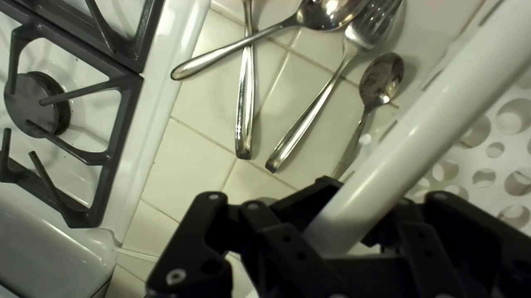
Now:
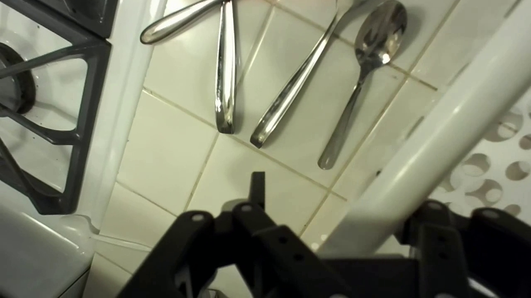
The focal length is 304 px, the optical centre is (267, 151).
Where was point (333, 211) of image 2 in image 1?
hidden
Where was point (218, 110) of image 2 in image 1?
[238, 138]
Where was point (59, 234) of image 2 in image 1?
[84, 247]
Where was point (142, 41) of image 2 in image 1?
[172, 77]
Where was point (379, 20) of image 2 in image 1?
[380, 68]
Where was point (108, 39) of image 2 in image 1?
[141, 73]
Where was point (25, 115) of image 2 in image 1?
[59, 136]
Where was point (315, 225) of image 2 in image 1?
hidden
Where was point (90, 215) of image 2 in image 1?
[114, 229]
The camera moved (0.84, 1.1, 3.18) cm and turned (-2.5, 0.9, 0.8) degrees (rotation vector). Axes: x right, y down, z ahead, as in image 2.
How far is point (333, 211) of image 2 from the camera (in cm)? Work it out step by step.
In image 1: hidden, so can't triangulate
Depth ≈ 27.6 cm
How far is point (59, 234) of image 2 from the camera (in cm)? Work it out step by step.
In image 1: (84, 247)
Lens distortion: small
With the camera's turn undone = (84, 247) rotated by (2.5, -0.9, -0.8) degrees = (81, 236)
Disparity in x = 81 − 59 = 22 px
Pixels from centre = 81 − 267 = -186 px
Depth = (focal length × move right − pixels from centre × move ahead) ÷ disparity = (304 × 0.84 − (-186) × 3.18) ÷ 22 = (255.36 − (-591.48)) ÷ 22 = 846.84 ÷ 22 = 38.5 cm
